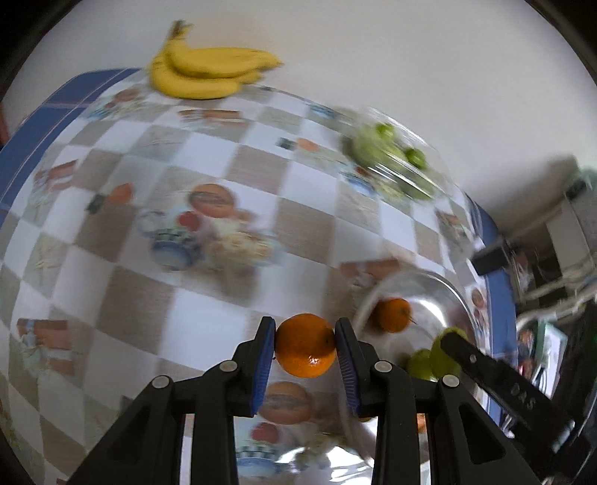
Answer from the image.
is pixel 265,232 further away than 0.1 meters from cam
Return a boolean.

true

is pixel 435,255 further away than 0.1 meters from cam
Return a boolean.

true

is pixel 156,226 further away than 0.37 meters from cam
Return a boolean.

false

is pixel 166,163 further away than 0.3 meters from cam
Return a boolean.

false

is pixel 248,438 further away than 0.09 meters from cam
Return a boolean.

true

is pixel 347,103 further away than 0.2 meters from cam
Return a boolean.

true

